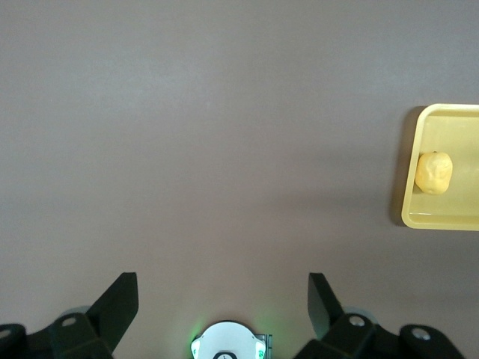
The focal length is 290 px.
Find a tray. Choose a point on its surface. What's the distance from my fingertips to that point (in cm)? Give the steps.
Where the fingertips would meet: pixel (223, 292), depth: about 16.4 cm
Tray: pixel (447, 127), depth: about 58.0 cm
Ahead = object depth - fingertip depth = 58.0 - 16.4 = 41.6 cm
Right of the fingertips: about 42.7 cm
Down from the fingertips: about -17.4 cm
Distance = sqrt(ahead^2 + right^2 + down^2) = sqrt(41.6^2 + 42.7^2 + (-17.4)^2) = 62.1 cm
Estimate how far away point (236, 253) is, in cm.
65.5
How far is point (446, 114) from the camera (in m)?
0.57
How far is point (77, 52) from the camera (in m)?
0.57
